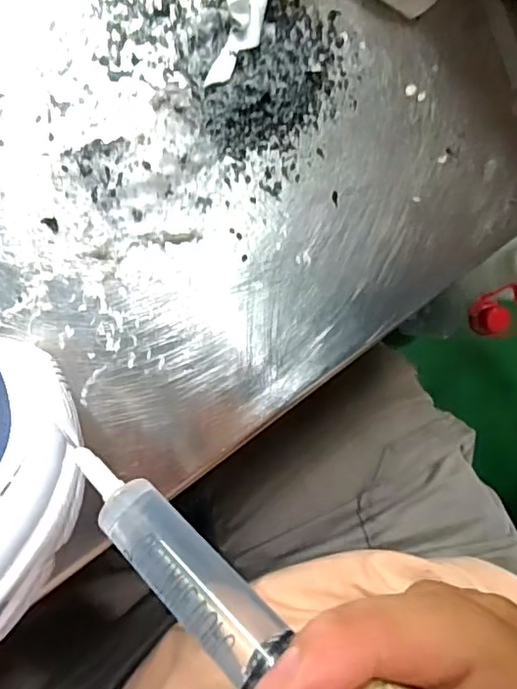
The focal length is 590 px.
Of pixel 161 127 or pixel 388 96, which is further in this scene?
pixel 388 96

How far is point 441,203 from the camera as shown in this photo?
24.7cm

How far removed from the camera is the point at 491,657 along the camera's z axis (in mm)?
117

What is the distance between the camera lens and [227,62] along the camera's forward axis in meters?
0.22

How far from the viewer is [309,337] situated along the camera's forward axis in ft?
0.79

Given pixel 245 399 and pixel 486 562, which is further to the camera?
pixel 486 562

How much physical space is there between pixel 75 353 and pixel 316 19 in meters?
0.16

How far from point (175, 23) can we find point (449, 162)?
0.12m

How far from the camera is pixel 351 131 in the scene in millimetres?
238

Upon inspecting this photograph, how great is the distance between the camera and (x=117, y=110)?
22.0cm

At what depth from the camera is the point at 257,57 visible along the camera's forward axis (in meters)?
0.22

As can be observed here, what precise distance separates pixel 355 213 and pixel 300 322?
49 mm

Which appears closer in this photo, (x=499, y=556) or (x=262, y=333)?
(x=262, y=333)

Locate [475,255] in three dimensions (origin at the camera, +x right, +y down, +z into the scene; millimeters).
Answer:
(88, -37, 253)

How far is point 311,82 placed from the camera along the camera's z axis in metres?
0.23

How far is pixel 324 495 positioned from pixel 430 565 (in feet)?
0.26

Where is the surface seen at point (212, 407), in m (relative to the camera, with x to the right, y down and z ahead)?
(-0.019, 0.025, 0.236)

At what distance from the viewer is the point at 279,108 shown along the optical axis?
230 millimetres

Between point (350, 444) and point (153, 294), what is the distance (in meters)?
0.23

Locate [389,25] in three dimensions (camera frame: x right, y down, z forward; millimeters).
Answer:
(52, -128, 240)

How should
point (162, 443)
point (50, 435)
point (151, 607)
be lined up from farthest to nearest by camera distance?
1. point (151, 607)
2. point (162, 443)
3. point (50, 435)

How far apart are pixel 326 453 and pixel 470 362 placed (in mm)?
691

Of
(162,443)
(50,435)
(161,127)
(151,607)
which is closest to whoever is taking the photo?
(50,435)
